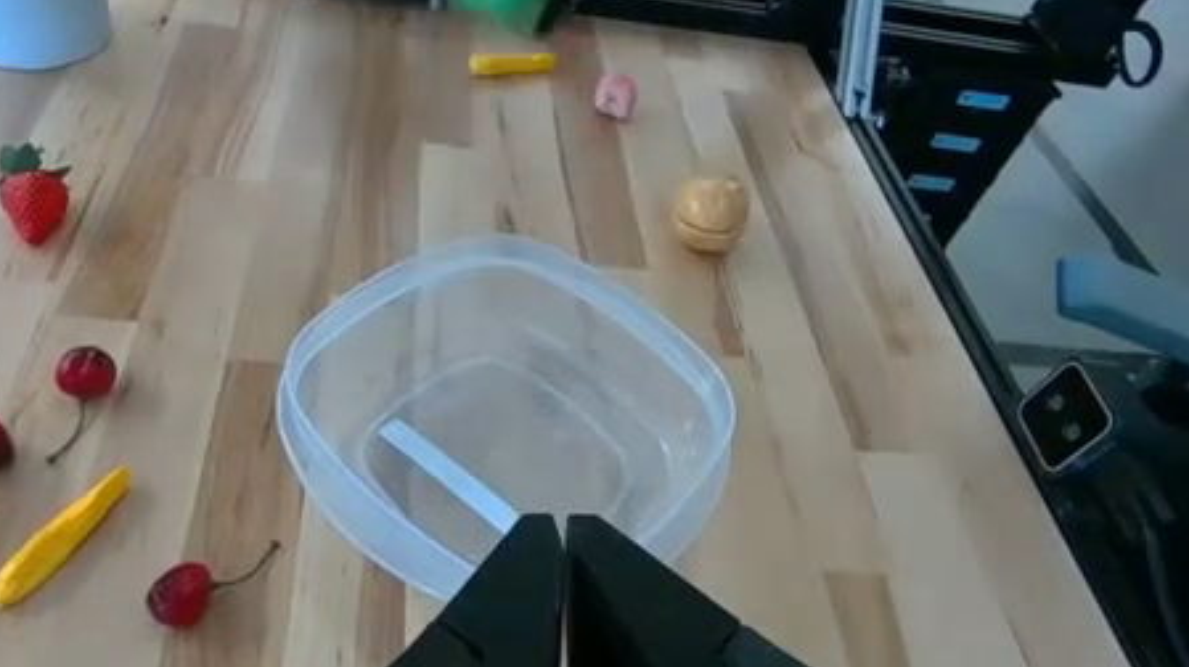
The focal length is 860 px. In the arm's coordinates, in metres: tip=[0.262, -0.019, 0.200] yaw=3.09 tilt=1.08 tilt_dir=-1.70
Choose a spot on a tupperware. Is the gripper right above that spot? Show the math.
Tupperware: at (509, 422)
Spot straight below the gripper: below the image
Error right in the image: about 0.026 m
Error up in the image: about 0.209 m
Image right, in the arm's axes = (cos(yaw), sin(yaw)) = (cos(3.09), sin(3.09)) = (-0.999, 0.052)
Image up, in the arm's axes = (-sin(yaw), cos(yaw)) = (-0.052, -0.999)
Move = error right * image right + error up * image up = 0.026 * (-0.999, 0.052) + 0.209 * (-0.052, -0.999) = (-0.037, -0.207) m
Target = tip + move = (0.262, -0.019) + (-0.037, -0.207) = (0.225, -0.226) m
Distance to move = sqrt((-0.037)^2 + (-0.207)^2) = 0.210 m
Lined up (within 0.02 m)? 0.210 >= 0.02, so no
